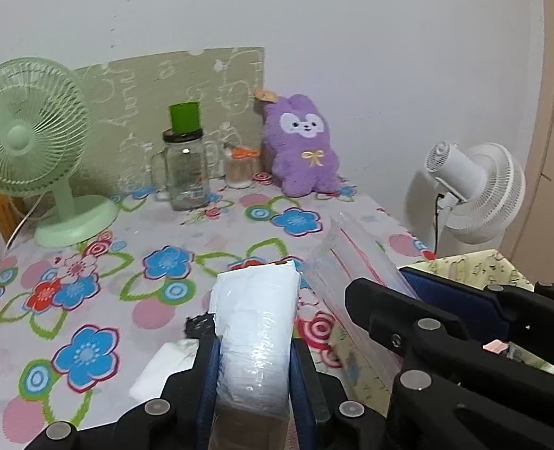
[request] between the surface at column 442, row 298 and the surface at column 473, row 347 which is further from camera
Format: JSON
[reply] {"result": "surface at column 442, row 298"}
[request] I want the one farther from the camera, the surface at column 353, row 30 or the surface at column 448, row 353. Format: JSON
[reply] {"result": "surface at column 353, row 30"}
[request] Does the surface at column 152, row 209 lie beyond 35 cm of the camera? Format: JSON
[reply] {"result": true}
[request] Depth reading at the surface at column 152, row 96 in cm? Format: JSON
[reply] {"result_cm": 58.6}
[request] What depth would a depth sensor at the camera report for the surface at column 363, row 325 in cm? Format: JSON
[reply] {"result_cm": 11.6}
